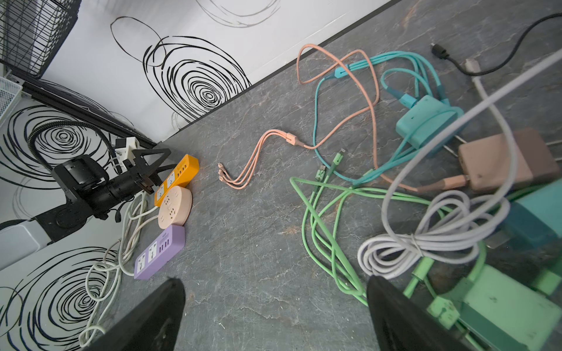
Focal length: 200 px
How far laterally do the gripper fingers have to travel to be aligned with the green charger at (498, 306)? 16 centimetres right
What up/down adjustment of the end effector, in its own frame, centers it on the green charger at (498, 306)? 5 centimetres down
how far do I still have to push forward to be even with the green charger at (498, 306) 2 centimetres
